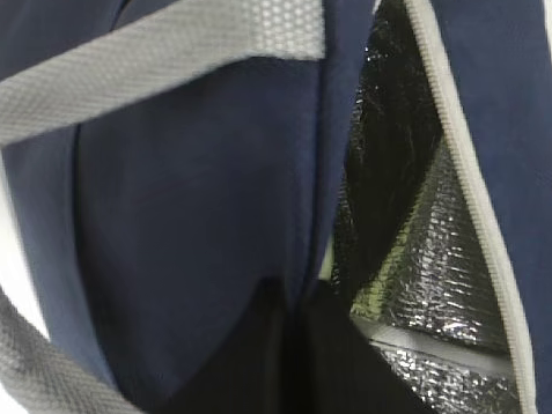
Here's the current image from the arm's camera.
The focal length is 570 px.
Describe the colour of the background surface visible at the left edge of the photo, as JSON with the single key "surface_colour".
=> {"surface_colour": "white"}
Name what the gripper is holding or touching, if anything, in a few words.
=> the navy fabric edge
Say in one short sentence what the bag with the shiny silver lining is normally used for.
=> It is normally used to keep food and drinks cool or warm.
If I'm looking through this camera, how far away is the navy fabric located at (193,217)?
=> Maybe 0.133 m.
